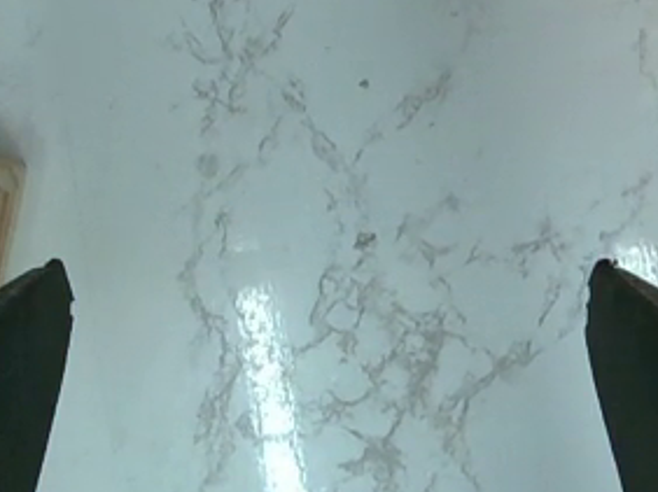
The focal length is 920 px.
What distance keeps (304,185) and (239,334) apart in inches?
3.50

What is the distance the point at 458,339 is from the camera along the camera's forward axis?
0.47 meters

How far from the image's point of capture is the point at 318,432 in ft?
1.63

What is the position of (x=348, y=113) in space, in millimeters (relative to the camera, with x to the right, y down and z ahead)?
(10, -71, 479)

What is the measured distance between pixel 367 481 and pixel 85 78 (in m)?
0.27

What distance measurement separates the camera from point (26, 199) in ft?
1.73

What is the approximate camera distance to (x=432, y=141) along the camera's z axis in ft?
1.54

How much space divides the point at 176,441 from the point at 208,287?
88mm

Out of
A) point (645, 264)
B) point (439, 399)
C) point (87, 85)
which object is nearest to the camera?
point (645, 264)

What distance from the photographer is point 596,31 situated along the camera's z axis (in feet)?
1.46

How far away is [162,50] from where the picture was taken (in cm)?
50.2

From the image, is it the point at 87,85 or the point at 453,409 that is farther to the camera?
the point at 87,85

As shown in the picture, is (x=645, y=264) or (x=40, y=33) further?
(x=40, y=33)

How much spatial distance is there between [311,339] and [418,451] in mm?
80

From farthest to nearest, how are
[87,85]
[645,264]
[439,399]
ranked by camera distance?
[87,85] > [439,399] > [645,264]

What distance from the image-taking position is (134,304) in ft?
1.69

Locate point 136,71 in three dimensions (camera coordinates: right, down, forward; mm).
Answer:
(-108, -99, 506)

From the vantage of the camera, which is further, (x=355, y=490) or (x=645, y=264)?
(x=355, y=490)

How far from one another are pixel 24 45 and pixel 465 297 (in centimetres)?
29.0

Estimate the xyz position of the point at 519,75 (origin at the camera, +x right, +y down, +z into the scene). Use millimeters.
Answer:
(96, -87, 456)

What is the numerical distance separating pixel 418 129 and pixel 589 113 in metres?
0.09

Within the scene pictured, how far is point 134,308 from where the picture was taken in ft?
1.69

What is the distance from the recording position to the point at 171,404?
0.52m
